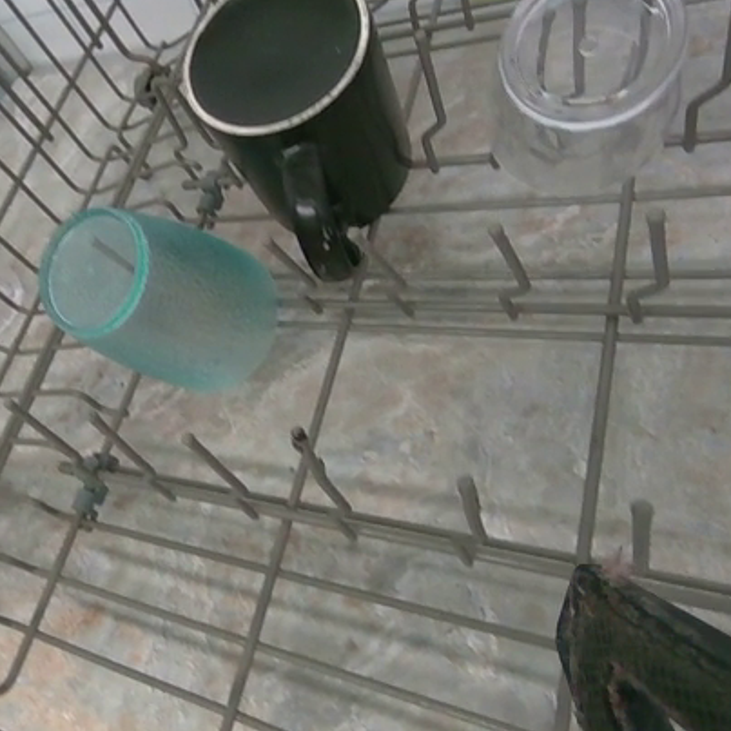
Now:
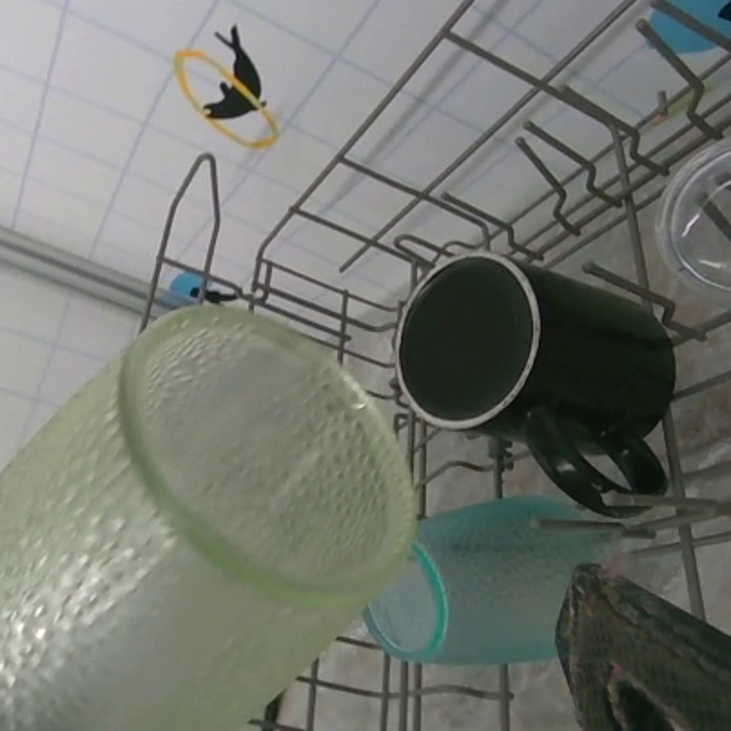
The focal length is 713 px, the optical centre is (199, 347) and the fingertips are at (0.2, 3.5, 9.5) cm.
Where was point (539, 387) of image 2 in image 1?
[315, 130]
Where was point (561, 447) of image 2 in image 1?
[314, 191]
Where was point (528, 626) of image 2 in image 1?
[195, 353]
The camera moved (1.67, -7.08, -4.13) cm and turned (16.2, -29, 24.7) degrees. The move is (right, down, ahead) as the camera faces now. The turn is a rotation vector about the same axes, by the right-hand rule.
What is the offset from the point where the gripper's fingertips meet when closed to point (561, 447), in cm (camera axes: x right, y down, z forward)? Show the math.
In image 1: (314, 191)
Lens distortion: small
Without the rotation = (314, 191) rotated by (-16.2, 29, -24.7) degrees = (681, 254)
Disparity in y = 254 - 447 = -193 px
Pixels from centre = 254 - 347 = -93 px
Depth = (focal length * move down - pixels from centre * move ahead) / disparity = (713 * (-7.08) - (-93) * (-4.13)) / (-193) = (-5048.04 - 384.09) / (-193) = -5432.13 / (-193) = 28.1 cm
Right of the camera = (x - centre x) * depth / focal length = (561 - 199) * 28.1 / 713 = 14.3 cm
Down from the camera = (y - centre y) * depth / focal length = (447 - 347) * 28.1 / 713 = 3.9 cm
Offset = (right, down, depth) - fingertips = (14.3, 3.9, 28.1) - (0.2, 3.5, 9.5) = (14.1, 0.4, 18.6) cm
Is that point where the fingertips would close? no
